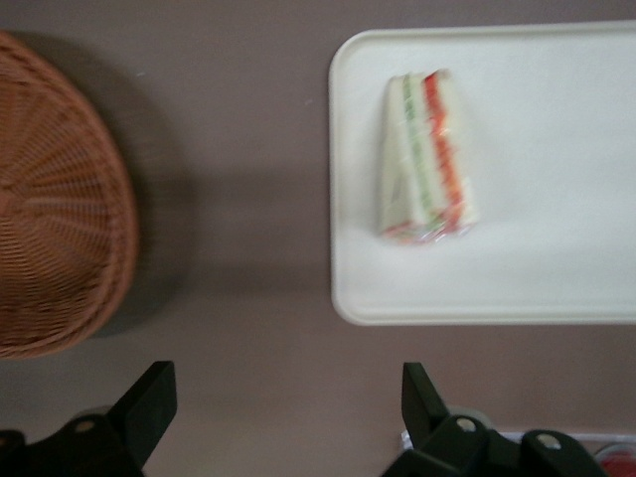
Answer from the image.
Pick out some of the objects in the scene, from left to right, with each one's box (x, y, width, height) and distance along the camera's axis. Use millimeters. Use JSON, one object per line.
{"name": "brown wicker basket", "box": [0, 32, 139, 326], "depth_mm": 365}
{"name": "white tray", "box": [330, 22, 306, 303], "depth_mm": 327}
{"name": "wrapped sandwich", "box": [380, 71, 98, 172], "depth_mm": 299}

